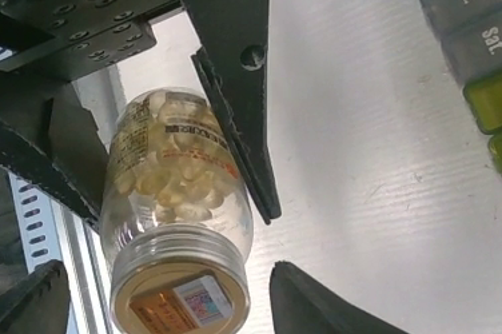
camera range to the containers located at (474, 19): 10.2 in
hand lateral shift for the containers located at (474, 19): Right by 5.9 in
